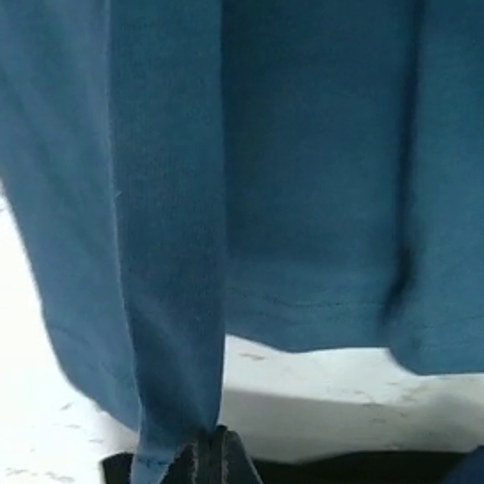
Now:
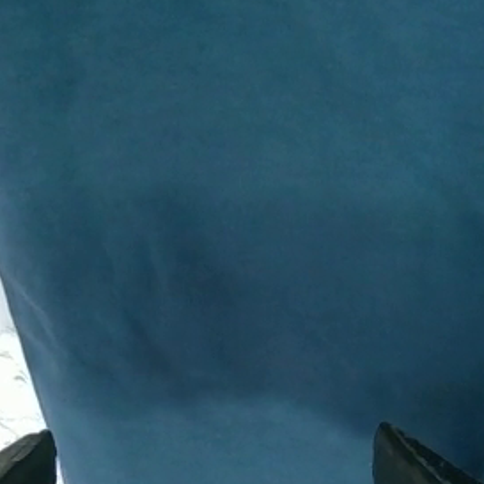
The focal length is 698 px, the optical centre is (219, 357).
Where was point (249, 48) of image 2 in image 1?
out of view
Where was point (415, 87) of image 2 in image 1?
out of view
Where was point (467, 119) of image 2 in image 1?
out of view
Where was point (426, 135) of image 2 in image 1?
out of view
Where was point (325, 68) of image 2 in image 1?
out of view
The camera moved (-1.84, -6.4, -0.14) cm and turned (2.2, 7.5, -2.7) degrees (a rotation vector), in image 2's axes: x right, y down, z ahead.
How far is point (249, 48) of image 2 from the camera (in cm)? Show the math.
In image 1: out of view, so can't triangulate
Depth ≈ 11.7 cm
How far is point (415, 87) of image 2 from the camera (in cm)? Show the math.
In image 1: out of view, so can't triangulate
Depth ≈ 11.4 cm
